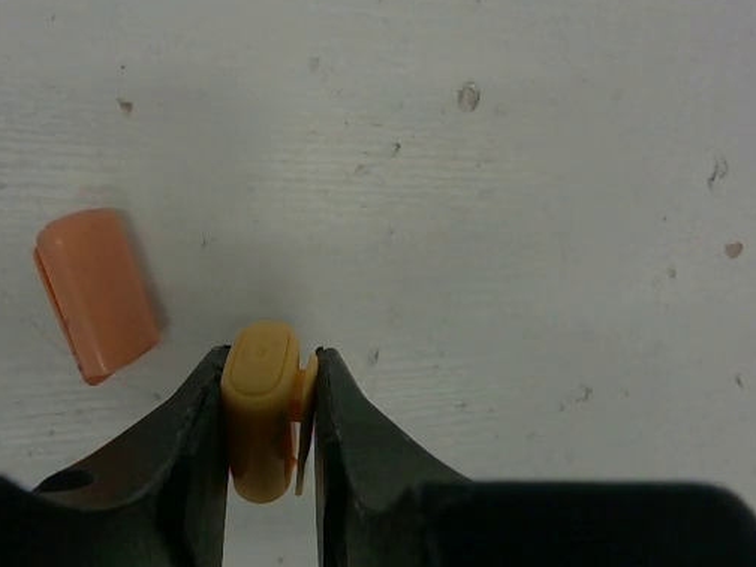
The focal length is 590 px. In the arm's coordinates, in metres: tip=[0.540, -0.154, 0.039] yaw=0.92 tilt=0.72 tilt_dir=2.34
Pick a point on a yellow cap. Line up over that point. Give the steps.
Yellow cap: at (265, 383)
Going straight down, the gripper lands at: (284, 356)
Offset right in the picture ≈ -0.006 m
Offset up in the picture ≈ 0.005 m, after correcting for the viewing angle (in raw pixels, the point is below the landing spot)
Picture right, in the arm's axes = (cos(yaw), sin(yaw)) = (cos(0.92), sin(0.92)) = (0.606, 0.796)
Picture up, in the arm's axes = (-sin(yaw), cos(yaw)) = (-0.796, 0.606)
Move = offset right * picture right + offset up * picture up = -0.006 * (0.606, 0.796) + 0.005 * (-0.796, 0.606) = (-0.008, -0.002) m
New position = tip + move = (0.540, -0.154) + (-0.008, -0.002) = (0.532, -0.156) m
Length of the move = sqrt((-0.008)^2 + (-0.002)^2) = 0.008 m
Lined up before the move (within 0.02 m)? 0.008 < 0.02, so yes
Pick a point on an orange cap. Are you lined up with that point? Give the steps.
Orange cap: at (86, 262)
Going straight down, the gripper lands at: (284, 356)
Offset right in the picture ≈ -0.049 m
Offset up in the picture ≈ 0.024 m
Picture right, in the arm's axes = (cos(yaw), sin(yaw)) = (cos(0.92), sin(0.92)) = (0.606, 0.796)
Picture up, in the arm's axes = (-sin(yaw), cos(yaw)) = (-0.796, 0.606)
Move = offset right * picture right + offset up * picture up = -0.049 * (0.606, 0.796) + 0.024 * (-0.796, 0.606) = (-0.049, -0.024) m
New position = tip + move = (0.540, -0.154) + (-0.049, -0.024) = (0.491, -0.178) m
Length of the move = sqrt((-0.049)^2 + (-0.024)^2) = 0.055 m
Lined up (within 0.02 m)? 0.055 >= 0.02, so no
